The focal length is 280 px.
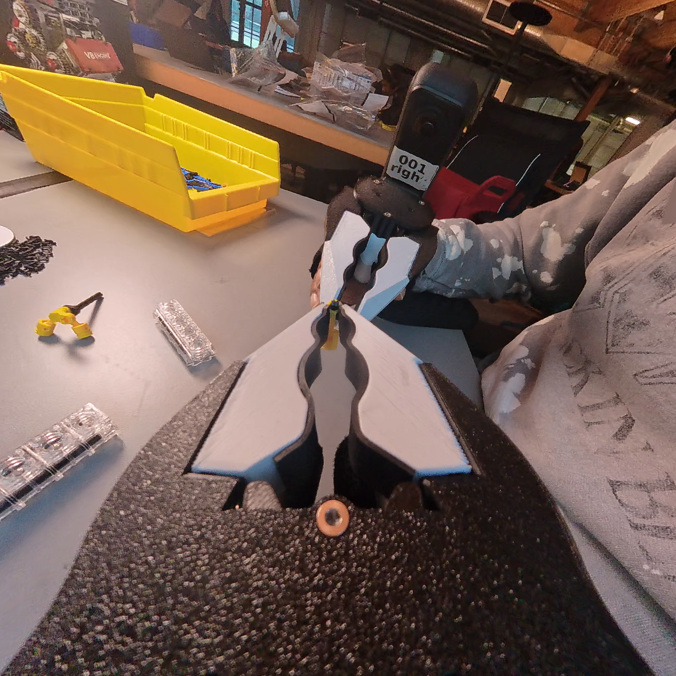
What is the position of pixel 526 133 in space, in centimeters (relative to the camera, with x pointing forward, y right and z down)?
(111.8, 74.2, -80.6)

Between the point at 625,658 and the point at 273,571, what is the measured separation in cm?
5.2

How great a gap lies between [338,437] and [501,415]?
0.144 metres

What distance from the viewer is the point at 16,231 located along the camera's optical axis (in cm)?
29.0

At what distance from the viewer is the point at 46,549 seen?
0.441ft

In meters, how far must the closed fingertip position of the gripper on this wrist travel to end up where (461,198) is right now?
0.976

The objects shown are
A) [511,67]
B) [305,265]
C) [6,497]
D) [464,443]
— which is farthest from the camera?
[511,67]

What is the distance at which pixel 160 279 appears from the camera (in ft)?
0.978

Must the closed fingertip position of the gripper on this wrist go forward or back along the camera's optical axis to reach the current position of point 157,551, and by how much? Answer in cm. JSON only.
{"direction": "back", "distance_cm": 10.3}

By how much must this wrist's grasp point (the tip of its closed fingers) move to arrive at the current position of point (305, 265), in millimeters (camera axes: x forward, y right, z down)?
(258, -47, -91)

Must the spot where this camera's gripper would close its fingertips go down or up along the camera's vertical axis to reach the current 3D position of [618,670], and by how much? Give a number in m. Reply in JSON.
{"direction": "down", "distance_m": 0.060}

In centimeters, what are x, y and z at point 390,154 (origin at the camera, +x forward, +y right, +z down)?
(23.4, 4.4, -15.1)

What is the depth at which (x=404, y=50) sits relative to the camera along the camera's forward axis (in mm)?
4968

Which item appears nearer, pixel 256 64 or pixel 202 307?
pixel 202 307

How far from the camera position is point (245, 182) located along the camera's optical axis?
1.650 ft

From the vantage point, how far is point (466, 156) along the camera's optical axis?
124.9 centimetres

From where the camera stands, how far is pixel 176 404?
20.5 cm

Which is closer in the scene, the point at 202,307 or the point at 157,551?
the point at 157,551

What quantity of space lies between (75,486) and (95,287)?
7.38 inches

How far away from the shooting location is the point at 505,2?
439.6 centimetres

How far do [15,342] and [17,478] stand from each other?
0.396ft

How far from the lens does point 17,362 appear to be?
194 millimetres

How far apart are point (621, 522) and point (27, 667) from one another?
0.763ft

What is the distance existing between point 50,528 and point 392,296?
0.741 feet

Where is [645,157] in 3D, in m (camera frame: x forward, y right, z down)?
(0.261, 0.283, -0.166)

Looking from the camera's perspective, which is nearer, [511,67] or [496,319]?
[496,319]

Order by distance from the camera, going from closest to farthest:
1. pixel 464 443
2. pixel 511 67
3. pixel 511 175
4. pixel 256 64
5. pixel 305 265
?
pixel 464 443 → pixel 305 265 → pixel 256 64 → pixel 511 175 → pixel 511 67
